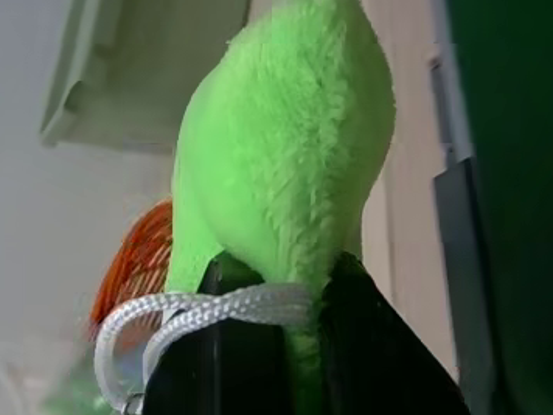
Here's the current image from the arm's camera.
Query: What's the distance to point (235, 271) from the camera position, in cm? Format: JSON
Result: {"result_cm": 8}
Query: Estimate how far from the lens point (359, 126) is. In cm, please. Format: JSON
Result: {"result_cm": 8}
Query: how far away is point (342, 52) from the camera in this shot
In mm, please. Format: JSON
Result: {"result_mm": 78}
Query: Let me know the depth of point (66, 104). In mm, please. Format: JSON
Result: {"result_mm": 471}
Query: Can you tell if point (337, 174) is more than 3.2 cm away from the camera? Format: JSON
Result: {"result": true}
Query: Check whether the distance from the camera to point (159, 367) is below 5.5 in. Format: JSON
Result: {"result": true}
